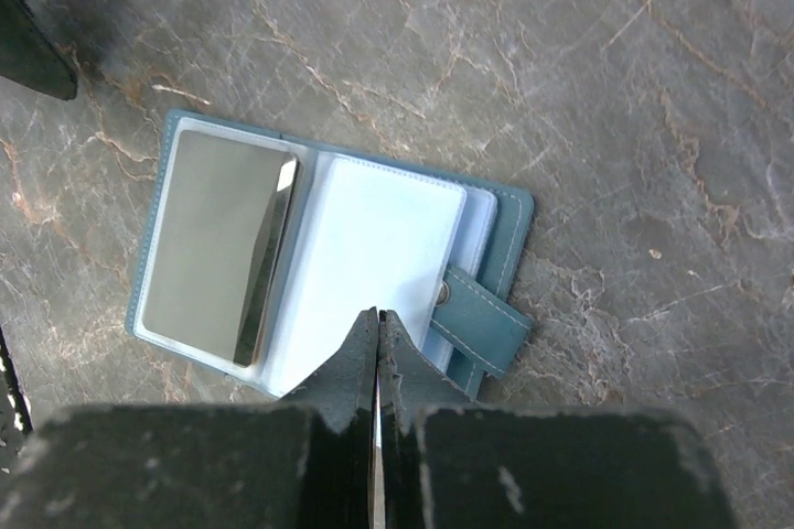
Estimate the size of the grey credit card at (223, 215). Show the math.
Actual span: about 8.5 cm
Endpoints: (196, 347), (239, 142)
Span in the image = sqrt((239 - 196)^2 + (347 - 142)^2) = 209 px
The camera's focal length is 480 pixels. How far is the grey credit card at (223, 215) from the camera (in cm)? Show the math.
Distance = focal length * actual span / span in the image = 480 * 8.5 / 209 = 19.5 cm
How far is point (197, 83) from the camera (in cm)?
20.8
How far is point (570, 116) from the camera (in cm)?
15.7
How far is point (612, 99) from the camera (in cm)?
15.3
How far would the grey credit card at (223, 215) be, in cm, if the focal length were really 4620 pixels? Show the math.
Distance = focal length * actual span / span in the image = 4620 * 8.5 / 209 = 187.9 cm
